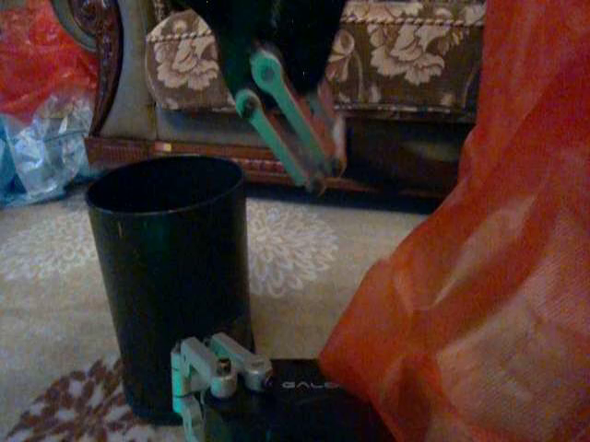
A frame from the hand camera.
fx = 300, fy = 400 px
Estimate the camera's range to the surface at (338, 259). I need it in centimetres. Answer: 81
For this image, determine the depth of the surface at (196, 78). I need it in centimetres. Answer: 84
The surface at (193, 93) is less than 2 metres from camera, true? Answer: yes
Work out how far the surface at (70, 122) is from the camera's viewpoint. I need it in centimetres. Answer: 105
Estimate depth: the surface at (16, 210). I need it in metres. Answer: 0.98
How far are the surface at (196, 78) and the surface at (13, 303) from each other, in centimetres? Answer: 59
